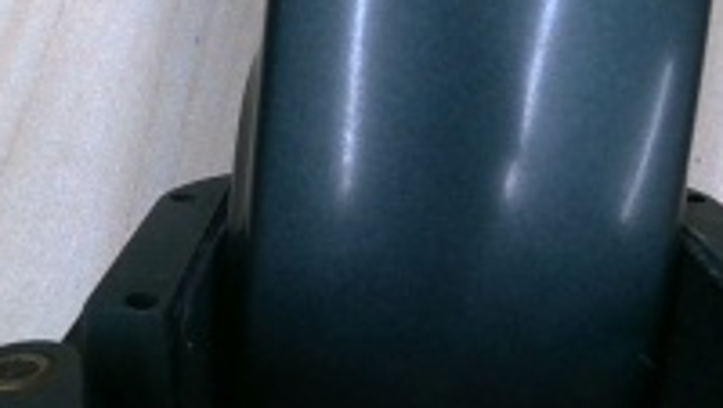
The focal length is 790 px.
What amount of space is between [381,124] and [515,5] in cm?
1.9

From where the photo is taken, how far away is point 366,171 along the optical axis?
8.3 cm

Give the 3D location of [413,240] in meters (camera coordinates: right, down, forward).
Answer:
(0.006, 0.004, 0.082)

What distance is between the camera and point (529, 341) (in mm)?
83

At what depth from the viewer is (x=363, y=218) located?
8.3cm

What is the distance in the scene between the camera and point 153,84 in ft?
0.468

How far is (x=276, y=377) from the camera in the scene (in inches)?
3.35

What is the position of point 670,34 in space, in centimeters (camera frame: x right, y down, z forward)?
(3.3, -1.8, 8.4)

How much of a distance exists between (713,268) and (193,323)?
0.055 meters

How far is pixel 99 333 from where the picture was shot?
0.073 meters

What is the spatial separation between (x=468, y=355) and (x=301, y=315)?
0.018 m

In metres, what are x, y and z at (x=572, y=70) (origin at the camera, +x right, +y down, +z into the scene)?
(0.022, -0.014, 0.083)

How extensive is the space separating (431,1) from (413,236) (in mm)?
25

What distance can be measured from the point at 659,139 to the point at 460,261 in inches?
1.01

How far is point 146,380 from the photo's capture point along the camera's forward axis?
0.244 ft

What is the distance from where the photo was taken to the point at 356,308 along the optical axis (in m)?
0.083

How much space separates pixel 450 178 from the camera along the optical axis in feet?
0.270
